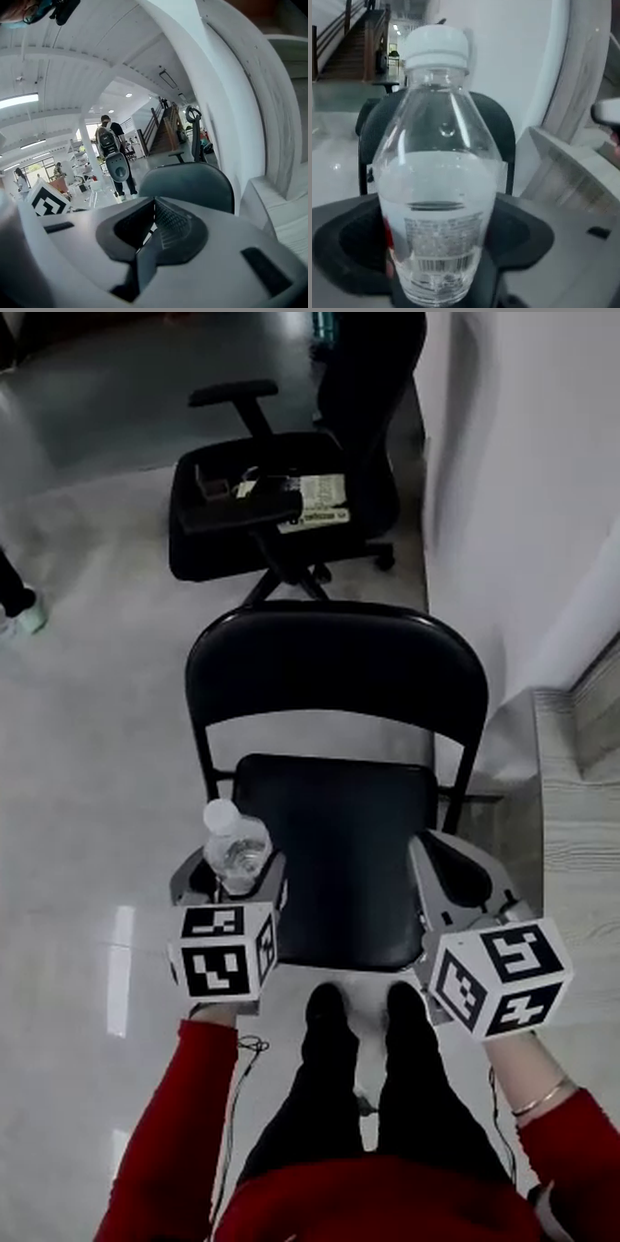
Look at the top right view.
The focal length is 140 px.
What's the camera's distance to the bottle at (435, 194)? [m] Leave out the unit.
0.056

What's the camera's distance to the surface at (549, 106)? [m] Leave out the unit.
0.433

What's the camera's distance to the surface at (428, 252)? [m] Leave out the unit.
0.065

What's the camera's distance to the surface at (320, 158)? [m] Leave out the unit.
0.814

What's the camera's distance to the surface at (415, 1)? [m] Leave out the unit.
2.239

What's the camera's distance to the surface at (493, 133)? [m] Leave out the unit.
0.390

